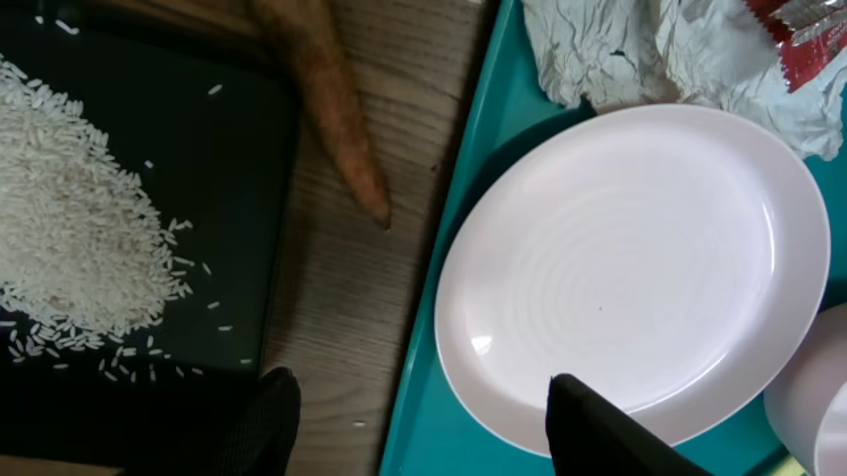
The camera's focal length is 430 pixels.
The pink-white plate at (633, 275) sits 160mm from the gripper's fingertips.
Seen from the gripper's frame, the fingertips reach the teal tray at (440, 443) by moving 9mm to the right, 144mm down and 101mm forward.
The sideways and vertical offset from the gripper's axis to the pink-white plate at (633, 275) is 105mm to the right and 39mm down.
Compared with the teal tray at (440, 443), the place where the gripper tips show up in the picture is higher.
